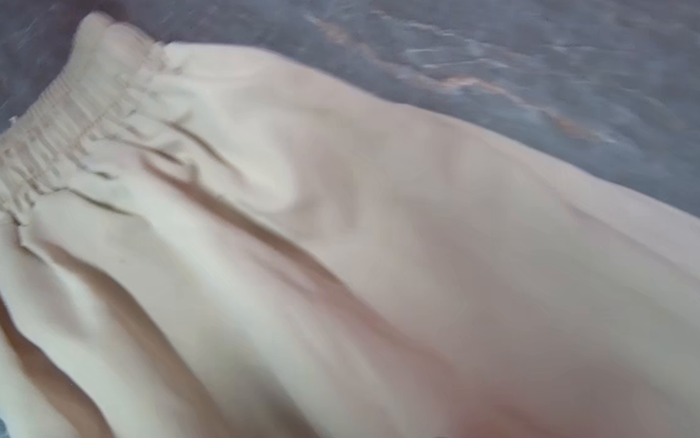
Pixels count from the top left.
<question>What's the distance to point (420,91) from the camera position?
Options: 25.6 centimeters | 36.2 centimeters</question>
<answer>25.6 centimeters</answer>
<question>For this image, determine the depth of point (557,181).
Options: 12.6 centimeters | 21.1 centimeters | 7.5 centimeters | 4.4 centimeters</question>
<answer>21.1 centimeters</answer>
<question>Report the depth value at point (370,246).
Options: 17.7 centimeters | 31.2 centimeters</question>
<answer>17.7 centimeters</answer>
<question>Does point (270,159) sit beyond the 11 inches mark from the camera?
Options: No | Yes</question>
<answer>No</answer>
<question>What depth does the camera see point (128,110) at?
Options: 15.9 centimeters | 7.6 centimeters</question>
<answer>15.9 centimeters</answer>
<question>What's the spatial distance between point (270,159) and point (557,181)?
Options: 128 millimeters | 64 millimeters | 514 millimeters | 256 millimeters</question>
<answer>128 millimeters</answer>
